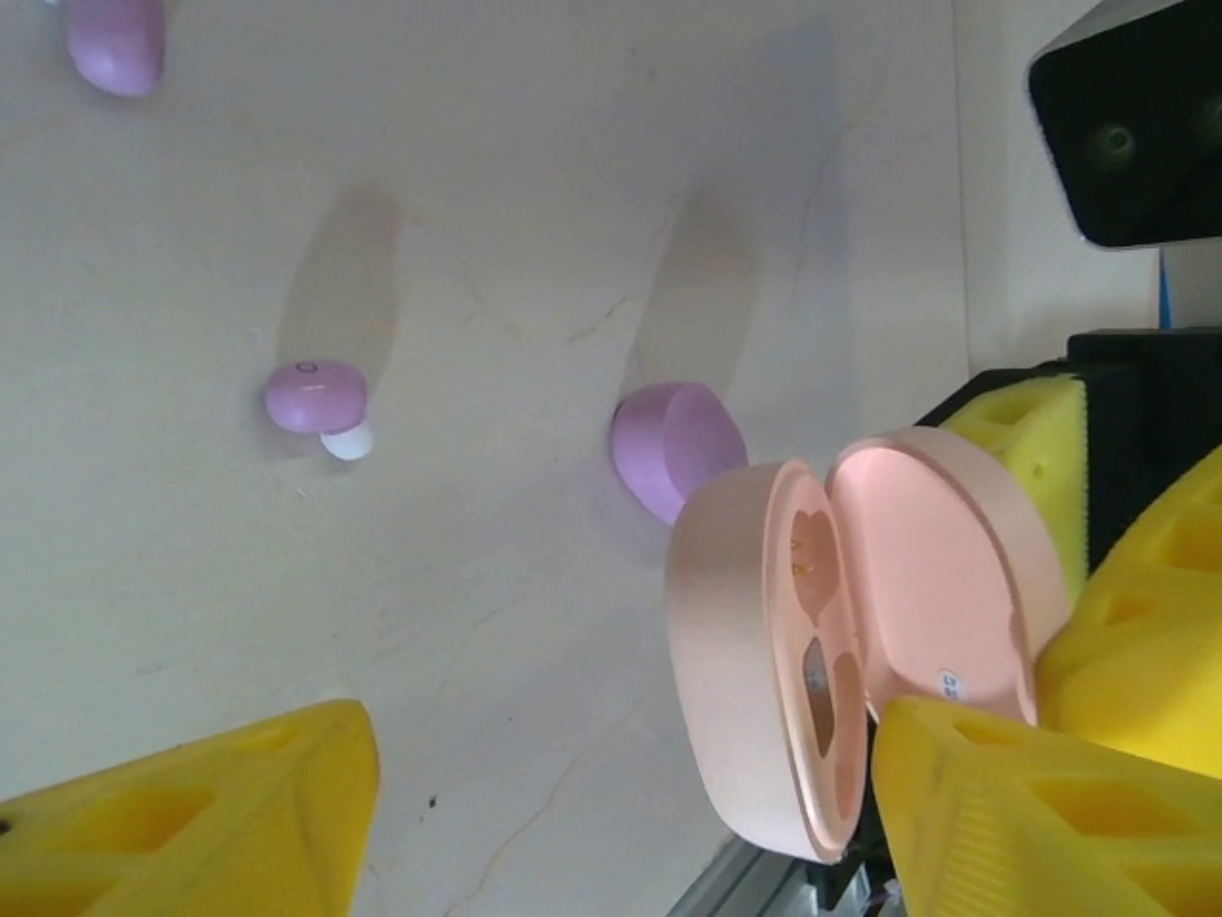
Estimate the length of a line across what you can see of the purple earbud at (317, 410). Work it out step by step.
Real span ≈ 2.0 cm
Edges: (266, 410), (365, 410)
Span in the image = 365 - 266 = 99 px
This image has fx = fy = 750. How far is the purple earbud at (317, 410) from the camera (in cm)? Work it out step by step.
Distance = focal length * real span / span in the image = 750 * 2.0 / 99 = 15.2 cm
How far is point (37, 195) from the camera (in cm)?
12.8
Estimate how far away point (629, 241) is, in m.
0.257
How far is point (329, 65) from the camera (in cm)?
16.9
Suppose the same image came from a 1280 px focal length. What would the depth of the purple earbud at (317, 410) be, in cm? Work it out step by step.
Distance = focal length * real span / span in the image = 1280 * 2.0 / 99 = 25.9 cm
